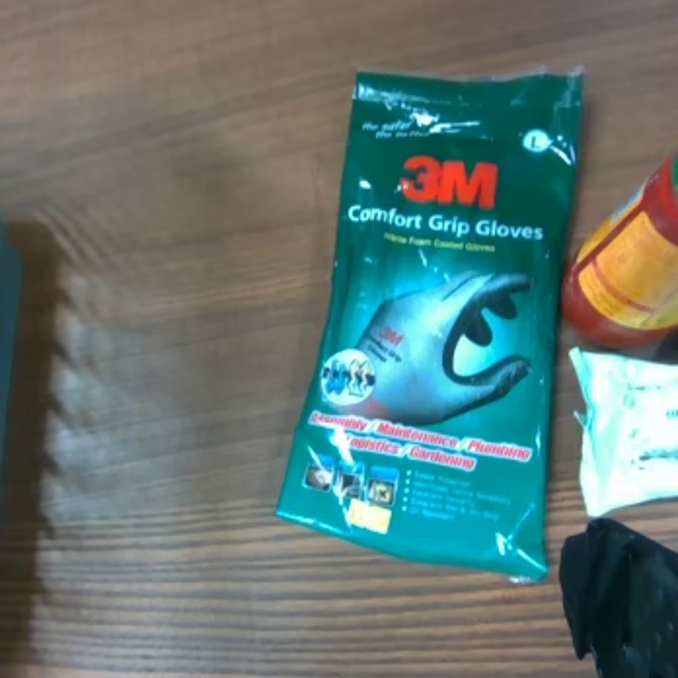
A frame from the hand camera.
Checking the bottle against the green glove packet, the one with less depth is the bottle.
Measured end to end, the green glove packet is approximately 288 millimetres.
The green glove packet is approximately 125 millimetres in width.
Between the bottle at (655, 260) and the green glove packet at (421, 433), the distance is 139 millimetres.
